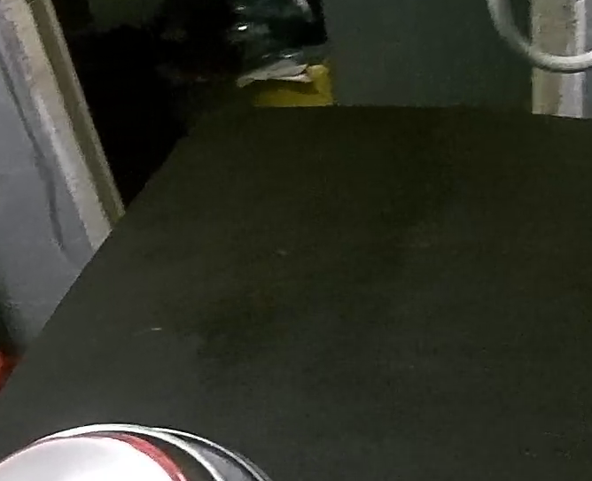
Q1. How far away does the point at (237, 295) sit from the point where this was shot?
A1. 39.8 cm, roughly.

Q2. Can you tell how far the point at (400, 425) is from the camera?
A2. About 30.1 cm from the camera.

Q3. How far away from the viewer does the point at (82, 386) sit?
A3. Close to 35.5 cm.

